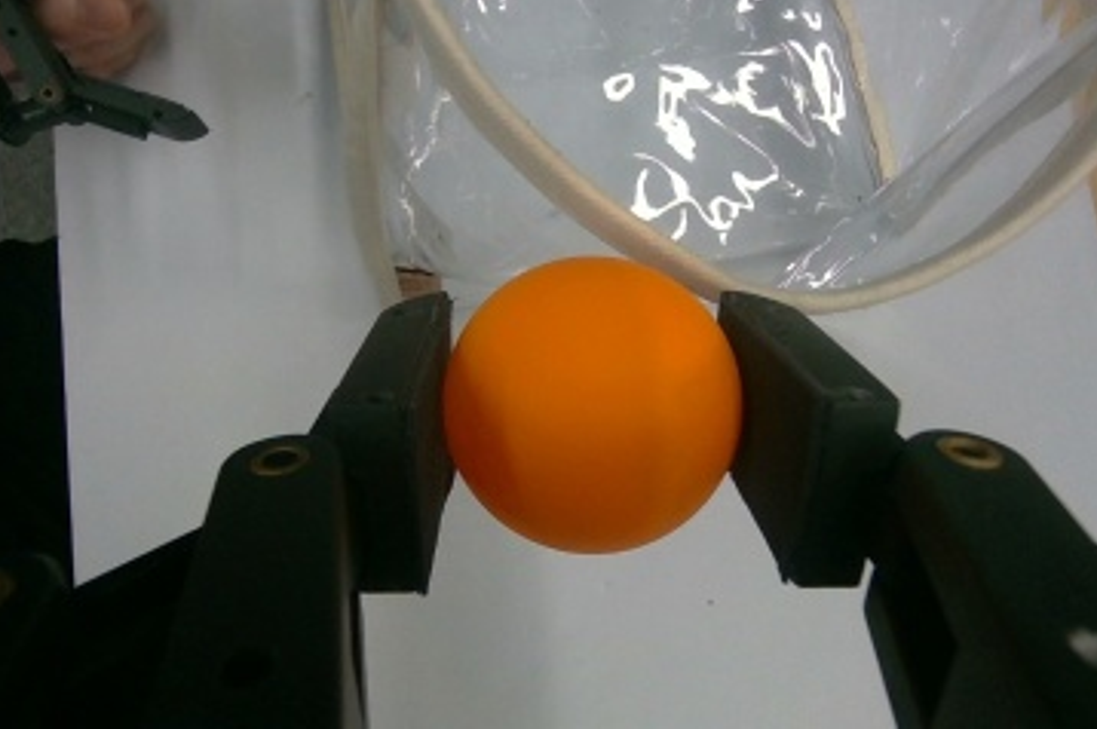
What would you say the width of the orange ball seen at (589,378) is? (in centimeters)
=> About 4.2 cm
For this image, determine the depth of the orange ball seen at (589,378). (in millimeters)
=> About 88 mm
